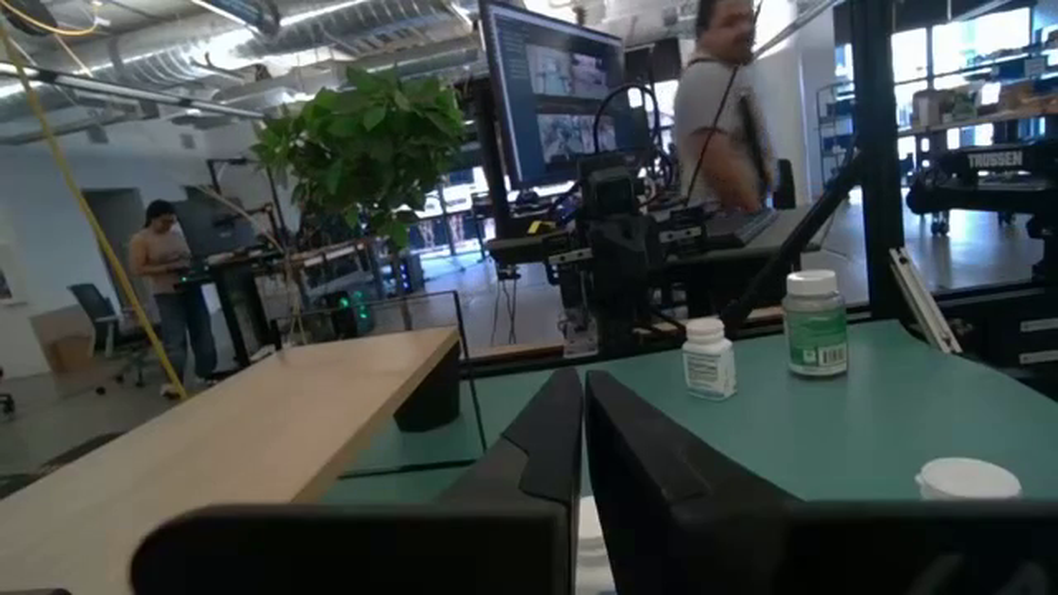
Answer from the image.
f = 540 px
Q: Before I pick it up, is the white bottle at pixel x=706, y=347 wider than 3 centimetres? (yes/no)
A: Yes.
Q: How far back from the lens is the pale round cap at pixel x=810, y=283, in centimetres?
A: About 58 centimetres.
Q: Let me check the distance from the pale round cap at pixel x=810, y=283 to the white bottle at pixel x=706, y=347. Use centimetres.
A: About 13 centimetres.
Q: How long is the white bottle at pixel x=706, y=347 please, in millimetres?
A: About 92 millimetres.
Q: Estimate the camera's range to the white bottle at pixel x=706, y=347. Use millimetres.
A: About 583 millimetres.
